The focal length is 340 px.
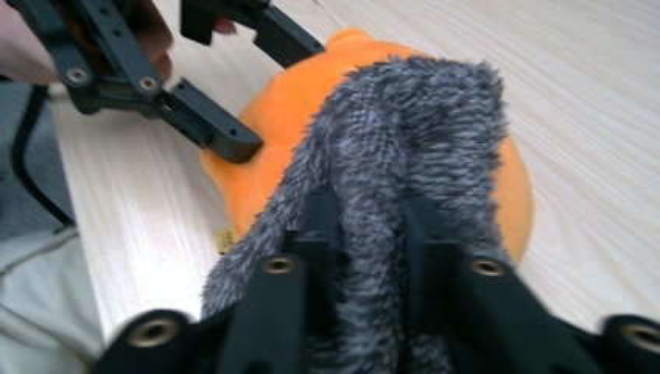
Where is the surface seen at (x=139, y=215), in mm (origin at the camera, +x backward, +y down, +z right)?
(-207, 18, -117)

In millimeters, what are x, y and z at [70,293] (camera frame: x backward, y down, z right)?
(-275, 87, -212)

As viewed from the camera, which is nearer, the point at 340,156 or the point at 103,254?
the point at 340,156

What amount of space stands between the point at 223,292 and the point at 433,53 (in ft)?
0.952

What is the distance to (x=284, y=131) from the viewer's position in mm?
134

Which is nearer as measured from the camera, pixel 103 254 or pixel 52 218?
pixel 103 254

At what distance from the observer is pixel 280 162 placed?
0.130m

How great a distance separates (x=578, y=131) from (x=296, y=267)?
275 millimetres

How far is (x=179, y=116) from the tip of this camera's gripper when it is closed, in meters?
0.082

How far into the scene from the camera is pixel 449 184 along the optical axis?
0.098 metres

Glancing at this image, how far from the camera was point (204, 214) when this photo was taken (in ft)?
0.681

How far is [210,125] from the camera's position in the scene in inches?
5.30

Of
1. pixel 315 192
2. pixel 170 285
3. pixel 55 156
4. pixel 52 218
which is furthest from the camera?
pixel 55 156

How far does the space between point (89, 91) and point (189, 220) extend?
3.91 inches

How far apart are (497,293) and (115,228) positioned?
212mm

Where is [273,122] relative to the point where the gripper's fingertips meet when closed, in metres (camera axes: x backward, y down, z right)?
(-0.026, -0.033, -0.032)

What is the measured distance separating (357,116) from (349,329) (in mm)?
59

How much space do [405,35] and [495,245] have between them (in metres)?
0.286

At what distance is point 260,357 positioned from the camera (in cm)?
4.6

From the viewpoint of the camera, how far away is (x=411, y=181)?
0.100 meters

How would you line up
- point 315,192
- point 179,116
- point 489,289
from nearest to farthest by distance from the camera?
point 489,289 < point 315,192 < point 179,116

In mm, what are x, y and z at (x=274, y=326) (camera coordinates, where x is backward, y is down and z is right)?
(-51, 21, -8)

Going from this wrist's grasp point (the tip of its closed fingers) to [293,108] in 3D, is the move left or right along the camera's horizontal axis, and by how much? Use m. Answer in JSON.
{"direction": "left", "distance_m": 0.023}

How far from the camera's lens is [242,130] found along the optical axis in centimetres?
13.9

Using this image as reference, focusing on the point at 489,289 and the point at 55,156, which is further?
the point at 55,156

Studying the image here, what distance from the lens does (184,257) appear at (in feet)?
0.626

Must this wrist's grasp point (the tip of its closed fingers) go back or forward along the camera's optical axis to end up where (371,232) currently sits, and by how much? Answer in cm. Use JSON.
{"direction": "back", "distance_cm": 2.8}
